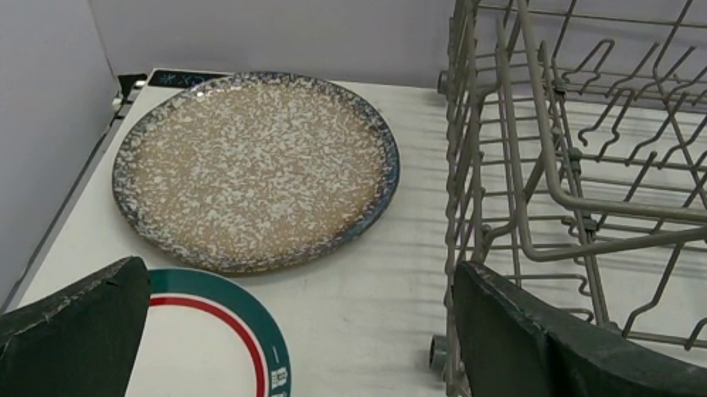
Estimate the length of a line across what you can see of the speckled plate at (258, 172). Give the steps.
Actual span ≈ 26.8 cm
Edge pixels: (118, 201), (394, 142)
Span in the image = √((394 − 118)² + (201 − 142)²) = 282 px
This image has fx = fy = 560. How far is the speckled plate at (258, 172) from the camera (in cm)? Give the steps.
Depth = focal length × actual span ÷ span in the image = 560 × 26.8 ÷ 282 = 53.2 cm
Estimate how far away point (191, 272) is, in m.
0.449
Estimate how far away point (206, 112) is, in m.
0.604
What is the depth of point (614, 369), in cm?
7.4
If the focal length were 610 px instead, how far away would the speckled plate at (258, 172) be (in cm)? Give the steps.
Depth = focal length × actual span ÷ span in the image = 610 × 26.8 ÷ 282 = 58.0 cm
